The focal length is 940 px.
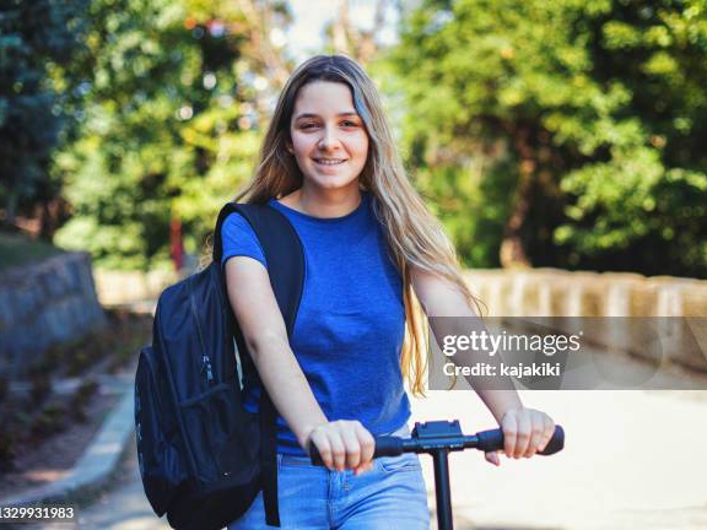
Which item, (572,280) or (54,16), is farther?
(572,280)

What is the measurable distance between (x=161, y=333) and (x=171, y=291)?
0.11m

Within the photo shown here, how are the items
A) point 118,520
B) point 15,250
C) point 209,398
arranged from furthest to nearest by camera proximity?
point 15,250 → point 118,520 → point 209,398

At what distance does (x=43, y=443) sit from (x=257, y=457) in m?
5.45

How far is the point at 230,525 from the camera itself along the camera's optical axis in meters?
2.14

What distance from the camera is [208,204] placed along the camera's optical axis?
1157 inches

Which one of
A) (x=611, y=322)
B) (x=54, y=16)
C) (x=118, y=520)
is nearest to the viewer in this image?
(x=118, y=520)

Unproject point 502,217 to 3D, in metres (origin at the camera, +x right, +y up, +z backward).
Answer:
(4.70, 1.49, -29.70)

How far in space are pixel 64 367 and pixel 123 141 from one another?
25.2 ft

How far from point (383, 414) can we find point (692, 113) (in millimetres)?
14116

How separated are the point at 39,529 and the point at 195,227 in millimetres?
30294

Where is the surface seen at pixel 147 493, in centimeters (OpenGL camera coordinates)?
(-45, -50, -207)

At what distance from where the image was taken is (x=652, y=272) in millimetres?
21977

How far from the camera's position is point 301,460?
2.08 m

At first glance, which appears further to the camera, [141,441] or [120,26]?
[120,26]

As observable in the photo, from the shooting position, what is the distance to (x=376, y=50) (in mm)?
27168

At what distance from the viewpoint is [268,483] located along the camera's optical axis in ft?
6.74

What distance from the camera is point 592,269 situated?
25045mm

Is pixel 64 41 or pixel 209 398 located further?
pixel 64 41

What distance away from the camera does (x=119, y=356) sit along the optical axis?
12.6m

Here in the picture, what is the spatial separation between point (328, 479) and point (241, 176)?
2692cm

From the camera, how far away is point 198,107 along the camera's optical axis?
30.8m

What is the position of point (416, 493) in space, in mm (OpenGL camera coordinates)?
(143, -518, -2136)
